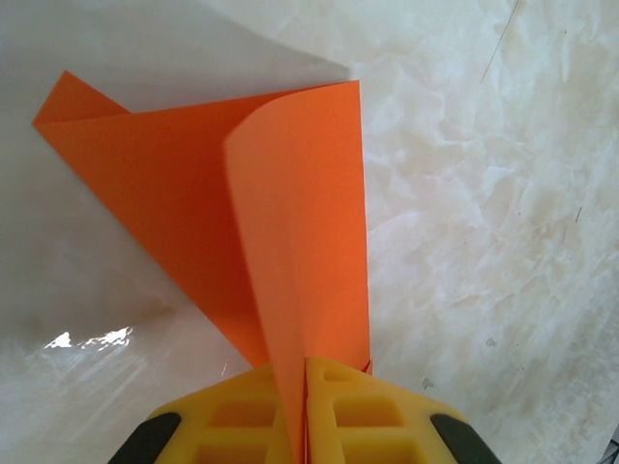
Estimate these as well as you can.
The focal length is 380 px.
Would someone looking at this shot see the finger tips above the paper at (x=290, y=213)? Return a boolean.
False.

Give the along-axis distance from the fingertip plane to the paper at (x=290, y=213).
3.6 centimeters.

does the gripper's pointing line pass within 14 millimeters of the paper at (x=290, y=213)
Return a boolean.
False

